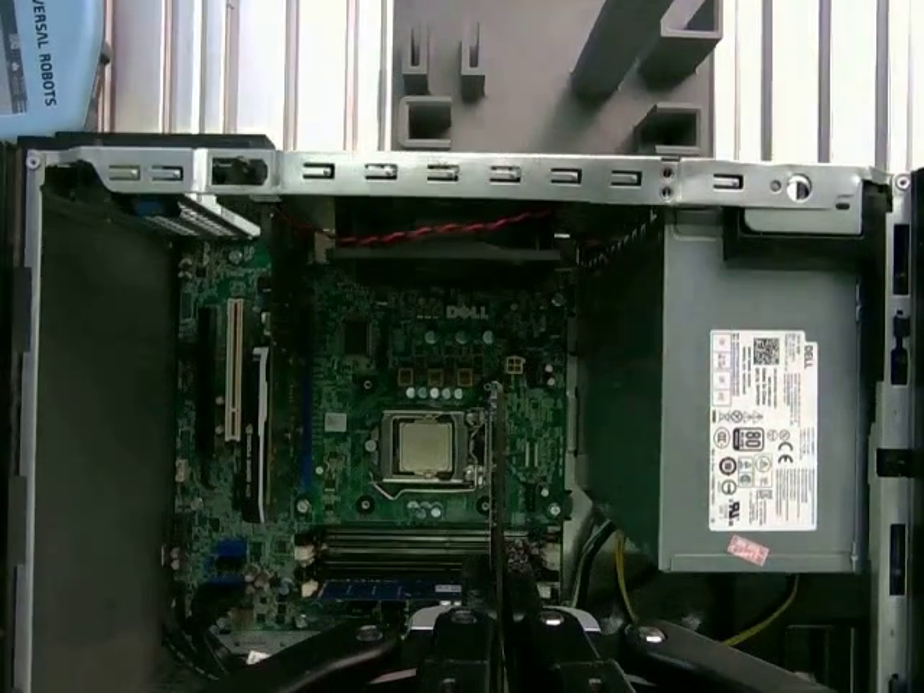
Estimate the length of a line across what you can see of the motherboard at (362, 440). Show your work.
True size ≈ 24.2 cm
Edge pixels: (178, 435), (565, 447)
Size in pixels = √((565 - 178)² + (447 - 435)²) = 387 px
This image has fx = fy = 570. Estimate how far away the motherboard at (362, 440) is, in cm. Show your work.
Distance = focal length × true size / size in pixels = 570 × 24.2 / 387 = 35.6 cm
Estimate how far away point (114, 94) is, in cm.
36.9
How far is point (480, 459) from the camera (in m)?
0.357
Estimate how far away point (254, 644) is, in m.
0.353
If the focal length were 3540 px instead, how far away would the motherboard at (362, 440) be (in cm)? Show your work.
Distance = focal length × true size / size in pixels = 3540 × 24.2 / 387 = 221.4 cm
